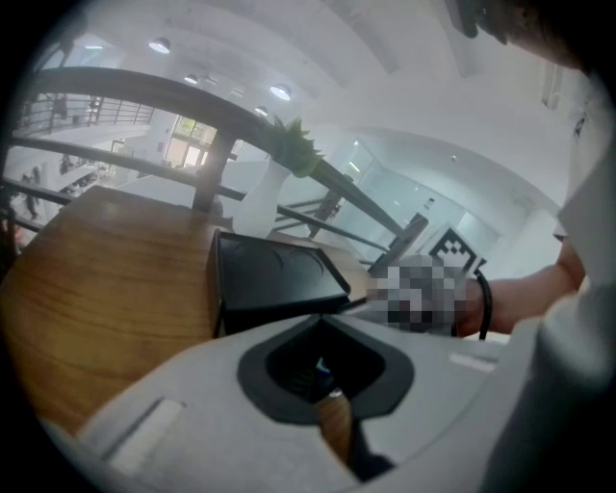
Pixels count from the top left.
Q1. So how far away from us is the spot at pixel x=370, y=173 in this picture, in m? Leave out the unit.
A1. 4.065

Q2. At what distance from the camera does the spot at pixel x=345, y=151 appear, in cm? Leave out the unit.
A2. 320.8

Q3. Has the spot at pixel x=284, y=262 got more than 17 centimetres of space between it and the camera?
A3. yes

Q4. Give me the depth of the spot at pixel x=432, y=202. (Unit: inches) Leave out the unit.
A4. 47.9

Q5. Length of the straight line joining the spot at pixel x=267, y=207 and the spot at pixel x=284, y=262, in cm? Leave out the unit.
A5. 15.0

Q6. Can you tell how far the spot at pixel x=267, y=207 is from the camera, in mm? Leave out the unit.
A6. 329

